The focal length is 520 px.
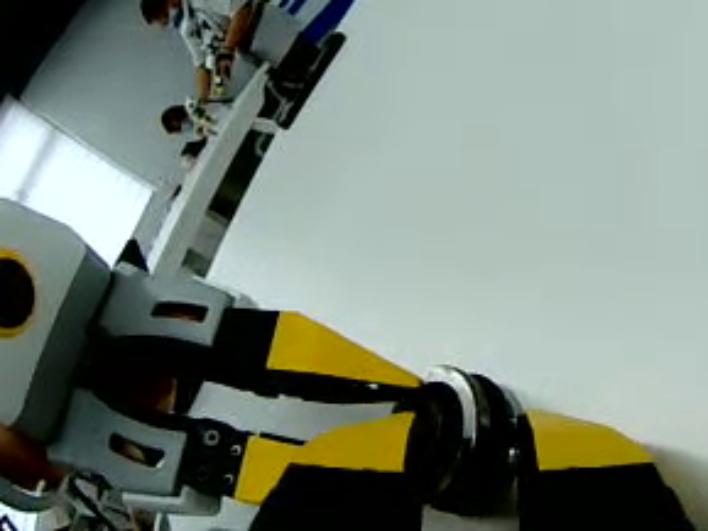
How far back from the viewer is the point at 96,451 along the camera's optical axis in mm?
158

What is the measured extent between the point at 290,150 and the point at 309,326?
0.452 m

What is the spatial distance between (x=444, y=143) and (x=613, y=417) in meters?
0.174

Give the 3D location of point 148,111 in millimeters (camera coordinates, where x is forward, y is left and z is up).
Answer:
(4074, 1807, 1213)

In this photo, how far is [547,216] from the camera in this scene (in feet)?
0.530

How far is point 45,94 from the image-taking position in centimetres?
381.8

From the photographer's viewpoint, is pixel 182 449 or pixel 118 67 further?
pixel 118 67

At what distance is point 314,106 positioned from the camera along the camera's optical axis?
0.590m

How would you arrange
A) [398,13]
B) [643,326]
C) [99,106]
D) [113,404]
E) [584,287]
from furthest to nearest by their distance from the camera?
[99,106]
[398,13]
[113,404]
[584,287]
[643,326]

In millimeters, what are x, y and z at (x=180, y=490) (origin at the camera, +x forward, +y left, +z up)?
(148, 58, -72)

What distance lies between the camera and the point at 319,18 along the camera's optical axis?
11.335 feet

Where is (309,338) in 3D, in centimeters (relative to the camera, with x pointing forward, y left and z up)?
(15.5, 1.4, -2.2)

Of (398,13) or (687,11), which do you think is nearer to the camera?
(687,11)

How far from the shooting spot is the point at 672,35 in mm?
139

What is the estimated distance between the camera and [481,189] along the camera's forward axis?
0.672 ft

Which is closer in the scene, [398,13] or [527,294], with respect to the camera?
[527,294]

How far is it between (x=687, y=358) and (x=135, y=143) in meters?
4.524

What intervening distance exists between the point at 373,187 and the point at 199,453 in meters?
0.198

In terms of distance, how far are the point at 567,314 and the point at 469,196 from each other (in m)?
0.086

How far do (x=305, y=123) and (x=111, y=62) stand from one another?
4.267 meters

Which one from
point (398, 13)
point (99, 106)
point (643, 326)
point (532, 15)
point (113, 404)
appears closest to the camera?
point (643, 326)

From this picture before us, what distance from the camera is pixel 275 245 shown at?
1.461 feet

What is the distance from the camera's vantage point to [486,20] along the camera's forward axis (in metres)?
0.281
